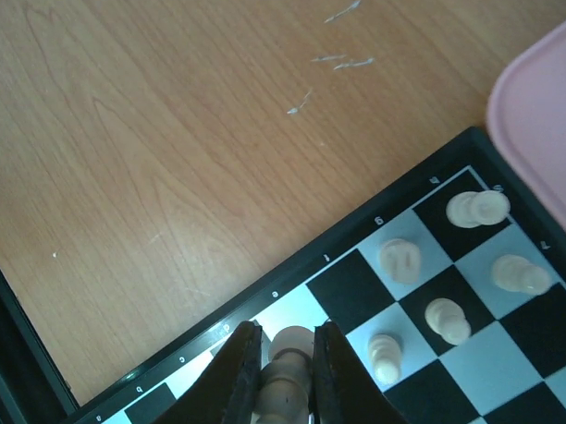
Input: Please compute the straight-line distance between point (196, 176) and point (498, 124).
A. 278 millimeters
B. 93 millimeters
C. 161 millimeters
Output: C
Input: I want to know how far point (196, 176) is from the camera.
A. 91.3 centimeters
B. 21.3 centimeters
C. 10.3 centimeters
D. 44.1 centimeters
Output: B
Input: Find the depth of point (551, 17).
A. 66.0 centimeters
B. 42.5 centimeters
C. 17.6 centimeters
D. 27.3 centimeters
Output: C
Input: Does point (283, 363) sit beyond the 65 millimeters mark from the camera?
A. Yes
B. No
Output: A
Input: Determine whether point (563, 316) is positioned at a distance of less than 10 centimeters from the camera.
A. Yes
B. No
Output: B
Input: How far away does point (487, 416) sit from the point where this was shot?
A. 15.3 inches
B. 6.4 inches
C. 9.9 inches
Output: B
